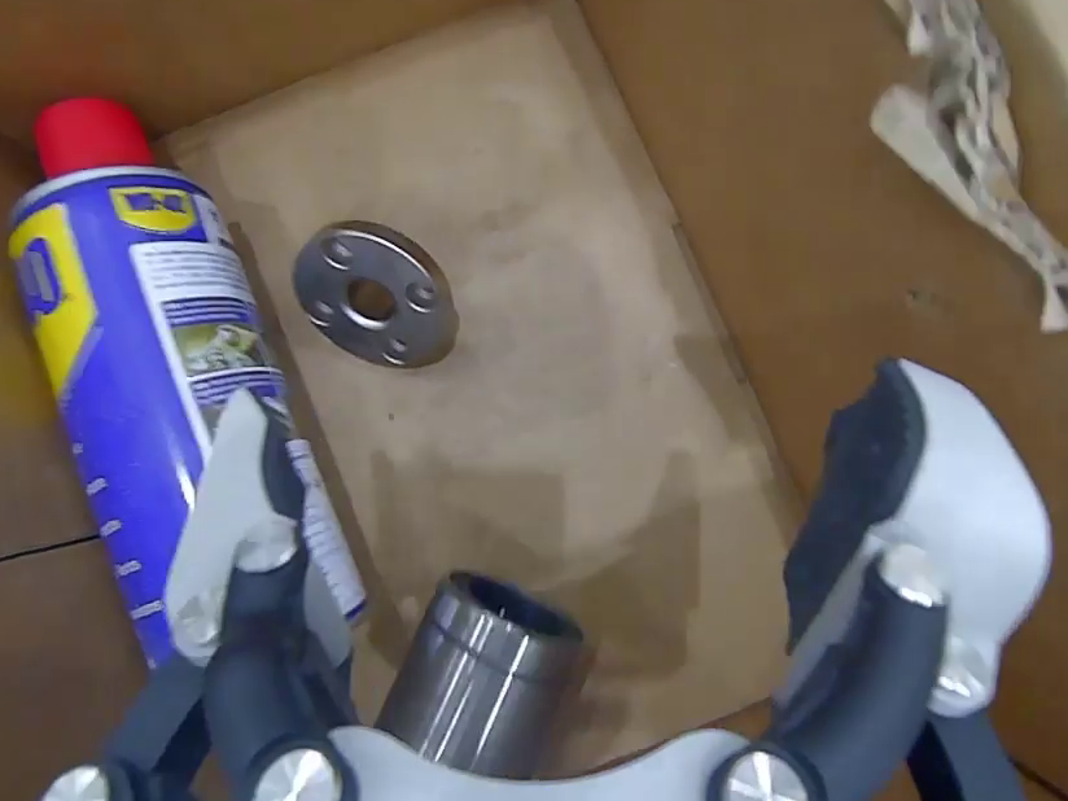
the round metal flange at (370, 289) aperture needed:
6.0 cm
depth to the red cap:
19.7 cm
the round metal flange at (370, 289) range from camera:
21.6 cm
